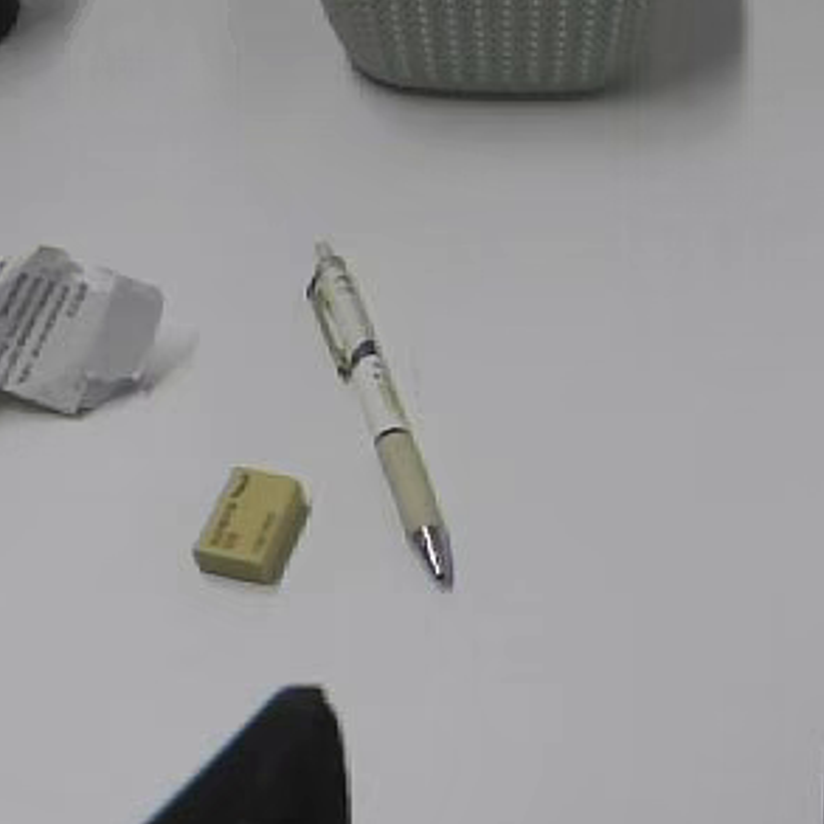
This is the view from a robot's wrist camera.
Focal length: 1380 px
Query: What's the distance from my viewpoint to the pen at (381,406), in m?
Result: about 0.432 m
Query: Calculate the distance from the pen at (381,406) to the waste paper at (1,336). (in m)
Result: about 0.114 m
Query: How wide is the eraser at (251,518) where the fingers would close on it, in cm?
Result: about 2.5 cm
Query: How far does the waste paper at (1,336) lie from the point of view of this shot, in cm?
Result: about 41.8 cm
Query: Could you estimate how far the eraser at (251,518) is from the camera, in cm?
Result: about 40.0 cm
